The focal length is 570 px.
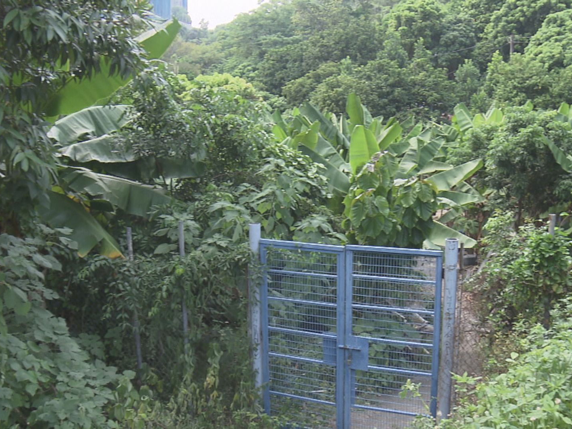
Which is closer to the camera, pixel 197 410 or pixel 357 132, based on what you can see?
pixel 197 410

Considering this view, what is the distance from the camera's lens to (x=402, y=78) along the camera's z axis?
2045 cm

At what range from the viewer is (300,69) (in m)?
26.2

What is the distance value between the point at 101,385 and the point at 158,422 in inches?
19.1

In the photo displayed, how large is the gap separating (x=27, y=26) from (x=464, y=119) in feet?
32.9

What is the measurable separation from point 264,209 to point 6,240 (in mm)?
2048

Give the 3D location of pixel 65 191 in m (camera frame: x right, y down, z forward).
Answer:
(-1.91, -0.20, 5.01)

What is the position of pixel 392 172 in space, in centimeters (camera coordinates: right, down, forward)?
(109, -43, 584)

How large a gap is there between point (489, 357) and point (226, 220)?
2.33 m

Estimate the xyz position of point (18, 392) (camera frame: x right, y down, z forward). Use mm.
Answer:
(-1622, 1080, 3519)

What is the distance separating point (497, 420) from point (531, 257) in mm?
2120

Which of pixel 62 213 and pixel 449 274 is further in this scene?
pixel 62 213

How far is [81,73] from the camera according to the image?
4.00 meters

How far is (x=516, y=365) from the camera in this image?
317cm

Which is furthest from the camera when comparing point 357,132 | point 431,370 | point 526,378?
point 357,132

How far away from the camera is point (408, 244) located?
569 cm

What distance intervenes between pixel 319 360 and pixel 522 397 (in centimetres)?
213

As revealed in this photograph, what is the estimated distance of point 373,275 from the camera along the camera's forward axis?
4.24 m

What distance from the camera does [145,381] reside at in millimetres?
4591

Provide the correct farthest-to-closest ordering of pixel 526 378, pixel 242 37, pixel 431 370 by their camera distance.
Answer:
1. pixel 242 37
2. pixel 431 370
3. pixel 526 378

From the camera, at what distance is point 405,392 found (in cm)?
353

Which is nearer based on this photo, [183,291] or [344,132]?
[183,291]

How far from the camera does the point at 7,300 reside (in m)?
3.44
